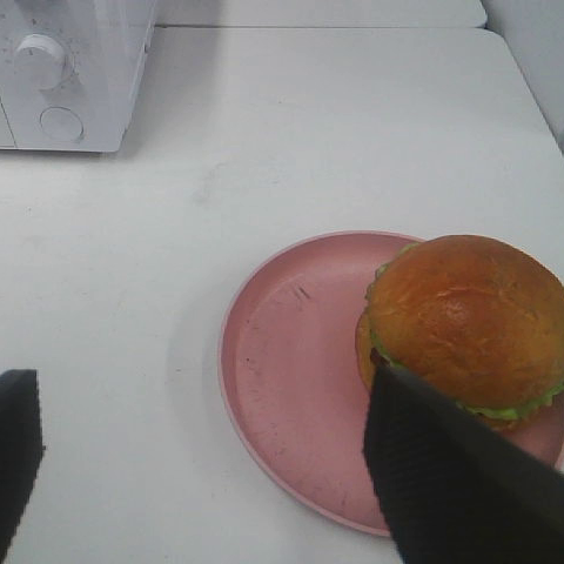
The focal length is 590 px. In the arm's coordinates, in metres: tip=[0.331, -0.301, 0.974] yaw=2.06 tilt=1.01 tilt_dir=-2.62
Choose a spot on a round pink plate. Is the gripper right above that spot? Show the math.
Round pink plate: at (296, 354)
Going straight down, the gripper lands: below the picture
Error right in the picture ≈ 0.060 m
Error up in the picture ≈ 0.140 m
Picture right, in the arm's axes = (cos(yaw), sin(yaw)) = (cos(2.06), sin(2.06)) = (-0.470, 0.883)
Picture up, in the arm's axes = (-sin(yaw), cos(yaw)) = (-0.883, -0.470)
Move = error right × picture right + error up × picture up = 0.060 × (-0.470, 0.883) + 0.140 × (-0.883, -0.470) = (-0.152, -0.013) m
Goal = tip + move = (0.331, -0.301) + (-0.152, -0.013) = (0.179, -0.314) m
Length of the move = √((-0.152)² + (-0.013)²) = 0.153 m
Lined up (within 0.02 m)? 0.153 ≥ 0.02, so no
